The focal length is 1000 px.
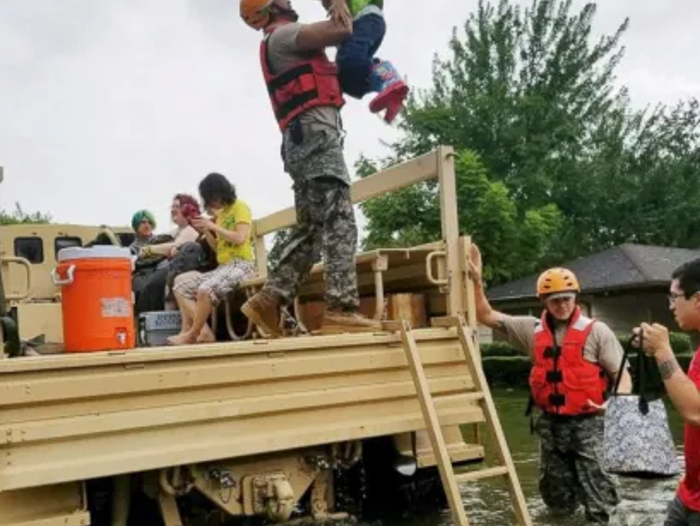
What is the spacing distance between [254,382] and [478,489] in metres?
2.98

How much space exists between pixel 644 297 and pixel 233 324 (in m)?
24.0

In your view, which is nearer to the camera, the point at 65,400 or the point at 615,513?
the point at 65,400

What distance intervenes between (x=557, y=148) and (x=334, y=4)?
3569 cm

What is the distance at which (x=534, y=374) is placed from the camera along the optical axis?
582 centimetres

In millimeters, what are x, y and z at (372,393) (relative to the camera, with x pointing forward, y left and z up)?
(4962, -111, -646)

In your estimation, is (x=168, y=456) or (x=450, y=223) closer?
(x=168, y=456)

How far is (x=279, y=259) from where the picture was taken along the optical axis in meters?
5.63

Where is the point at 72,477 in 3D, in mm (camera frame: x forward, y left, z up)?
(4080, 1130, -872)

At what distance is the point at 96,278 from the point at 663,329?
256 cm

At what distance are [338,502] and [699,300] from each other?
2426 mm

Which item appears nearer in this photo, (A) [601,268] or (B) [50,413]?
(B) [50,413]

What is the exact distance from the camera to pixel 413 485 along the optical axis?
584 cm

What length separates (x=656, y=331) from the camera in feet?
13.5

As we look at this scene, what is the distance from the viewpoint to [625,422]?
4760 millimetres

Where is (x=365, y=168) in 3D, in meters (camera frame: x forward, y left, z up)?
(35.30, -0.54, 3.30)

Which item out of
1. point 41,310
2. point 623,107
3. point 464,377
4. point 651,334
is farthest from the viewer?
point 623,107

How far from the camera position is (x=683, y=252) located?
105ft

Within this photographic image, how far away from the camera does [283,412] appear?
4.69 metres

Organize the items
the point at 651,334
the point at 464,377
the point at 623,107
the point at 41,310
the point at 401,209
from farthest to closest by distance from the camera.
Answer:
1. the point at 623,107
2. the point at 401,209
3. the point at 41,310
4. the point at 464,377
5. the point at 651,334

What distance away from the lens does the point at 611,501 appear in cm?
558

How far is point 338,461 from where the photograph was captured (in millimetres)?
5129

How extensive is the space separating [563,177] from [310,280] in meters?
33.9
